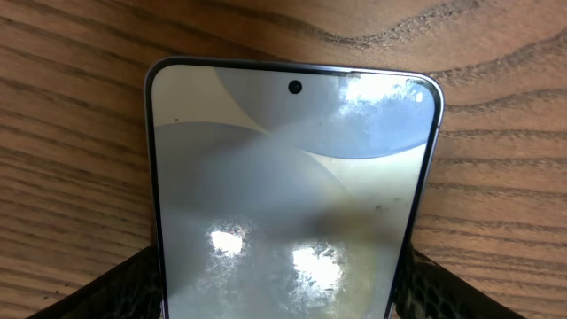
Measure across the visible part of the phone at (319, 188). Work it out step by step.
Physical size: about 7.5 cm
Endpoints: (152, 188), (423, 188)
Apparent size = 423 - 152 = 271 px
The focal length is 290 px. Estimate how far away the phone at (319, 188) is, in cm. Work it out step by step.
Distance = focal length * physical size / apparent size = 290 * 7.5 / 271 = 8.0 cm
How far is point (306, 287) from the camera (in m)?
0.088
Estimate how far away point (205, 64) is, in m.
0.072
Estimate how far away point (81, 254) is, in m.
0.099
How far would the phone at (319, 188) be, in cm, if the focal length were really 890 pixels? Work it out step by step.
Distance = focal length * physical size / apparent size = 890 * 7.5 / 271 = 24.6 cm
